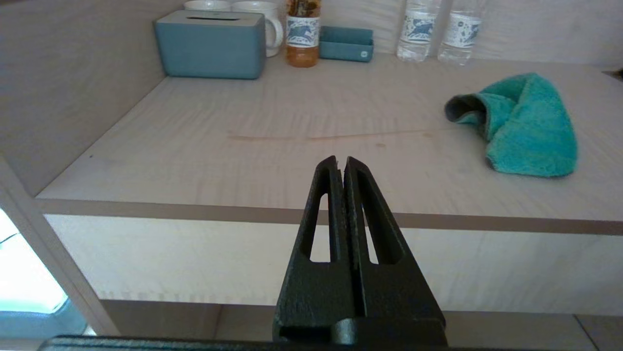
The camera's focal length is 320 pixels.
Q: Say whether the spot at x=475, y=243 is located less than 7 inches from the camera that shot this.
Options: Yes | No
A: No
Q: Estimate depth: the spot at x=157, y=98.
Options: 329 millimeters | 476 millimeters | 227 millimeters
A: 476 millimeters
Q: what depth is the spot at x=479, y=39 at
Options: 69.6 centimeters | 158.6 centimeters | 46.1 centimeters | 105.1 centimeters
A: 69.6 centimeters
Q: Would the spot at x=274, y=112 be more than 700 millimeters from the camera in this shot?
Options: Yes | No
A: No
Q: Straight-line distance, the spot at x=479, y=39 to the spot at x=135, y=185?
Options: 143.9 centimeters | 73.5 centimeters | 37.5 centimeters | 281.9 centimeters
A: 73.5 centimeters
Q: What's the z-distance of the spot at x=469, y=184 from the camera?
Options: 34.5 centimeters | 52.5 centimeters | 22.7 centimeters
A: 34.5 centimeters
